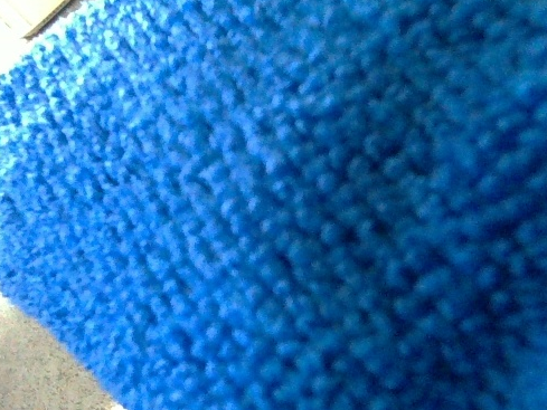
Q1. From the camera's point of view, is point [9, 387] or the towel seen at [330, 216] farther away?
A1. Point [9, 387].

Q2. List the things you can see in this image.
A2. A blue textured cloth, a speckled surface, and part of a tan object in the top left corner.

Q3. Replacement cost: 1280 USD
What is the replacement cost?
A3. The replacement cost is 1280 USD.

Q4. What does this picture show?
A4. It is a blurry close-up of a bright blue, nubby-textured cloth, like a towel, lying on a pale speckled surface.

